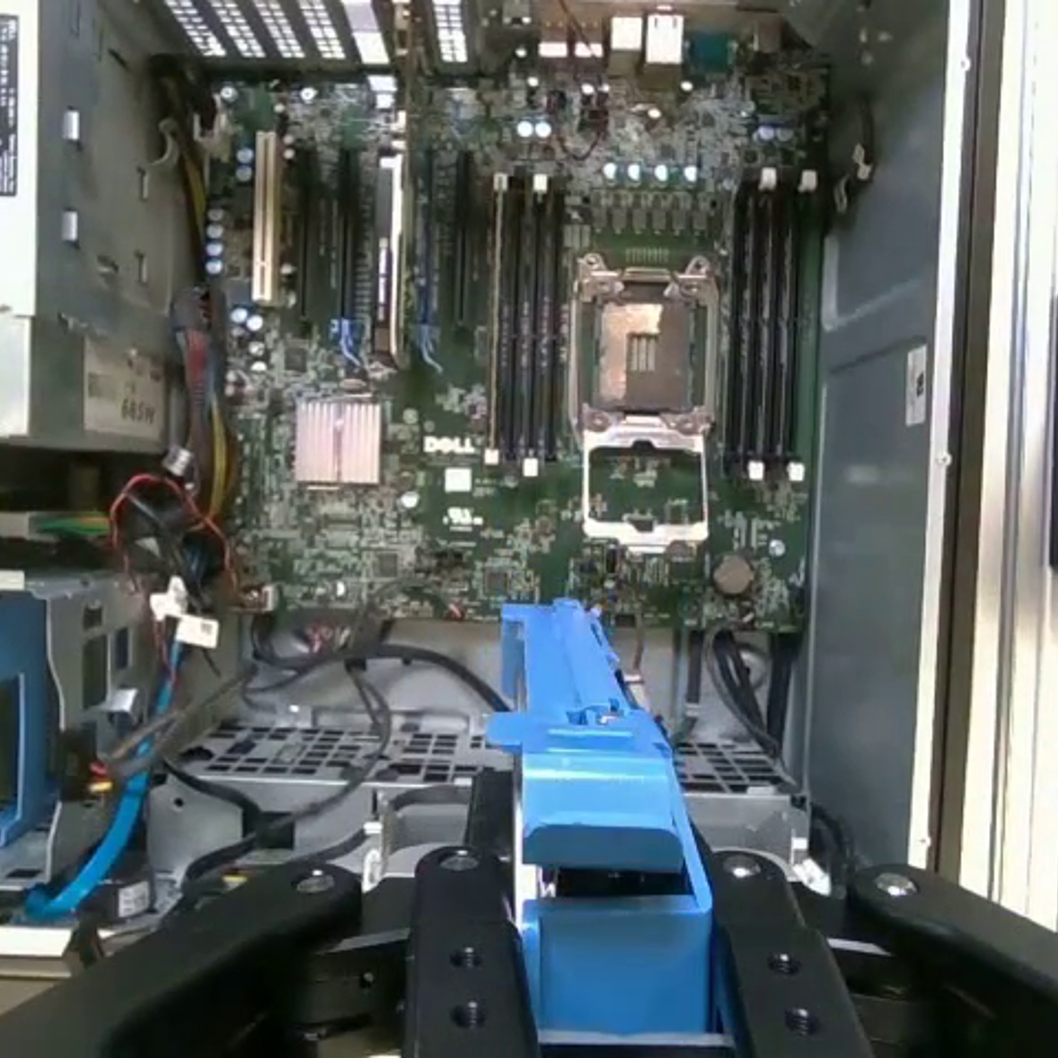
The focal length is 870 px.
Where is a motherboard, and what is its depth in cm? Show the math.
Position in the image: (525, 331)
Endpoints: (224, 310), (815, 331)
Apparent size = sqrt((815 - 224)**2 + (331 - 310)**2) = 591 px
Actual size ~ 30.9 cm
Depth = focal length * actual size / apparent size = 870 * 30.9 / 591 = 45.5 cm
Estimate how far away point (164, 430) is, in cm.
43.4
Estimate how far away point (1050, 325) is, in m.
0.475
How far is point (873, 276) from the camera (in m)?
0.394
